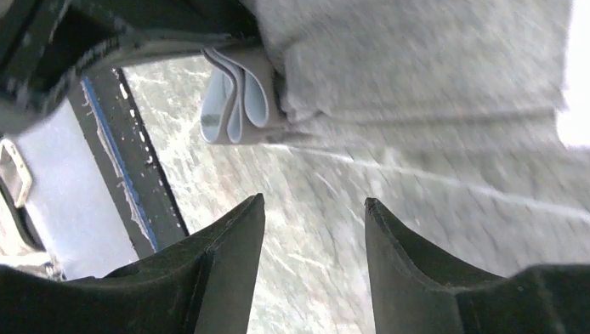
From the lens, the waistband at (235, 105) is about 7.0 in away.
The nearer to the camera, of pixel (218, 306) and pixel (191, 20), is pixel (218, 306).
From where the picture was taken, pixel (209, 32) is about 6.1 in away.
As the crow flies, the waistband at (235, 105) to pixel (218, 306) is 4.2 in.
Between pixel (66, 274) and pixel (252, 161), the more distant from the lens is pixel (66, 274).
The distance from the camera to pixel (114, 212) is 16.8 in.
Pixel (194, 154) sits 11.2 in from the camera.
